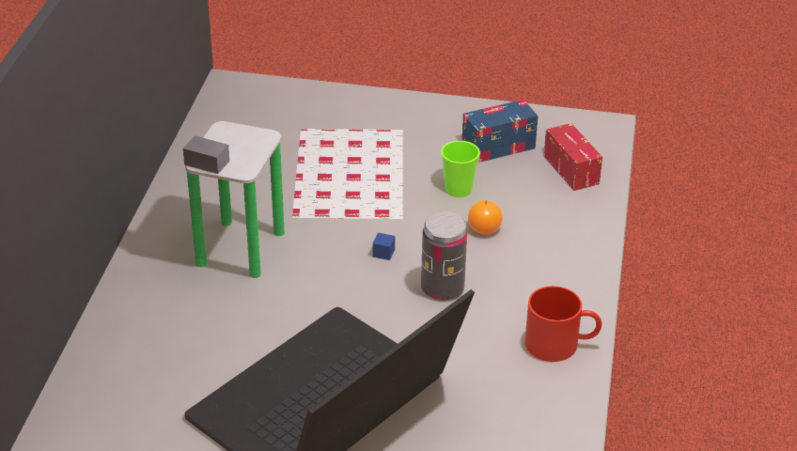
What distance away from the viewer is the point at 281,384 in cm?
240.5

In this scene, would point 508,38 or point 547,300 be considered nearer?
point 547,300

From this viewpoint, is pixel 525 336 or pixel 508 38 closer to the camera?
pixel 525 336

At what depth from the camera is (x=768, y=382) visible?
3.311m

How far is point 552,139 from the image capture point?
2.882 metres

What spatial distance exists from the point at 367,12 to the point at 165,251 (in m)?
2.053

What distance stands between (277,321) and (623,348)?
113.1 centimetres

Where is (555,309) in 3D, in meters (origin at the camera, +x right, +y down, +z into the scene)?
(0.271, 0.145, 2.515)

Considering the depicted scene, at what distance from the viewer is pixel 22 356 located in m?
2.302

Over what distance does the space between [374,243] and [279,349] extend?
0.305 metres

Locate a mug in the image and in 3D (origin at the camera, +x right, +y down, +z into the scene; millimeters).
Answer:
(555, 323), at (261, 163, 2419)

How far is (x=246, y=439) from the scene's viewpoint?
2.309m

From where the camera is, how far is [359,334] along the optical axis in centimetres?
250.2

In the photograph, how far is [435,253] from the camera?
2.523 meters

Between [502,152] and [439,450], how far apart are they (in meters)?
0.809

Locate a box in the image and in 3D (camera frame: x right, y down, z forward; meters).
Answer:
[572,156], at (0.337, -0.134, 2.825)

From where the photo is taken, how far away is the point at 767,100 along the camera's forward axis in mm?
4222

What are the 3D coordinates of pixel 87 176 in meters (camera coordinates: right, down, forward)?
(-0.532, -0.084, 2.497)

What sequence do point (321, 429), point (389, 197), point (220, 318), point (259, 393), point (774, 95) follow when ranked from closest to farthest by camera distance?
point (321, 429) → point (259, 393) → point (220, 318) → point (389, 197) → point (774, 95)
